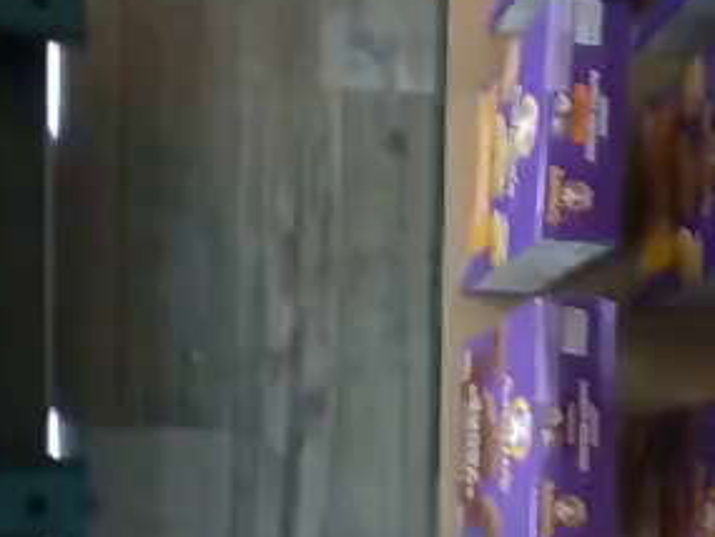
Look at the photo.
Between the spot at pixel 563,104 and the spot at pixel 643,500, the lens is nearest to the spot at pixel 563,104.
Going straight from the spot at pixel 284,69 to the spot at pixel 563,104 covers thirty-three centimetres.
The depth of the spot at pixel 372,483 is one hundred eight centimetres.
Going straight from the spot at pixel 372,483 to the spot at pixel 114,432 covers nineteen centimetres.
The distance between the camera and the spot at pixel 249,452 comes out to one hundred seven centimetres.
